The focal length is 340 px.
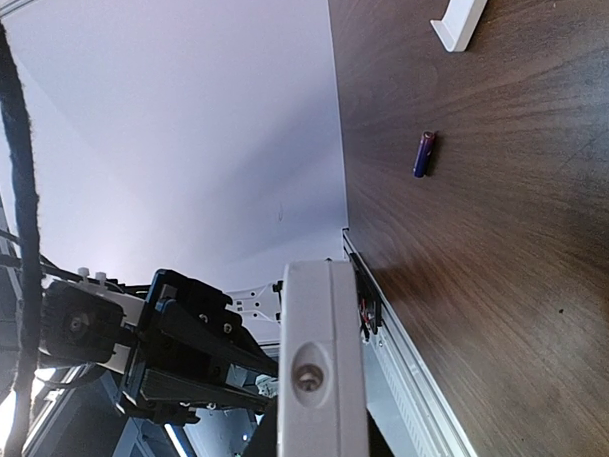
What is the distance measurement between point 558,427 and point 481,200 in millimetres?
139

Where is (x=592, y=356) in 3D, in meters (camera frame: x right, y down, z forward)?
(0.121, 0.054, 0.100)

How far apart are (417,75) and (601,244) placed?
206 mm

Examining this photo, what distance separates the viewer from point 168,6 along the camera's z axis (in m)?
0.601

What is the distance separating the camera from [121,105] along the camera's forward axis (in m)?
0.658

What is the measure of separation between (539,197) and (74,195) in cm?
89.8

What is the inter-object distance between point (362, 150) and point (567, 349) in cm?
41.8

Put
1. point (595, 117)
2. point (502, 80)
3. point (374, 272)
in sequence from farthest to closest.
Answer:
point (374, 272)
point (502, 80)
point (595, 117)

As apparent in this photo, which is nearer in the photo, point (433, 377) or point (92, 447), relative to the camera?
point (433, 377)

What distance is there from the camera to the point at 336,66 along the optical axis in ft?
1.939

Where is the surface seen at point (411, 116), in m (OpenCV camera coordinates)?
(0.096, -0.101, 0.284)

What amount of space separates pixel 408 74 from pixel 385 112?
8.5cm

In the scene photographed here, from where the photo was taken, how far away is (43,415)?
0.502m

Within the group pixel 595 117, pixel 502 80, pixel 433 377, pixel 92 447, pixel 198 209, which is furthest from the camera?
pixel 92 447

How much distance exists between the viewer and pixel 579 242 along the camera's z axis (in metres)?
0.109

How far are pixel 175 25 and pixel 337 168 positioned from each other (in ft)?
1.587

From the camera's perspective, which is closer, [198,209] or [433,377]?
[433,377]

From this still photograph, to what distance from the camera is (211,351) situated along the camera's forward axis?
0.171 metres

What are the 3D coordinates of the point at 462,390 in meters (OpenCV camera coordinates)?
(0.125, 0.129, 0.229)

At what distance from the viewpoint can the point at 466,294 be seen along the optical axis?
0.724 ft

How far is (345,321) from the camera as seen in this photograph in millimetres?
64

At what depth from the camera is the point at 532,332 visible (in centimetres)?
14.5
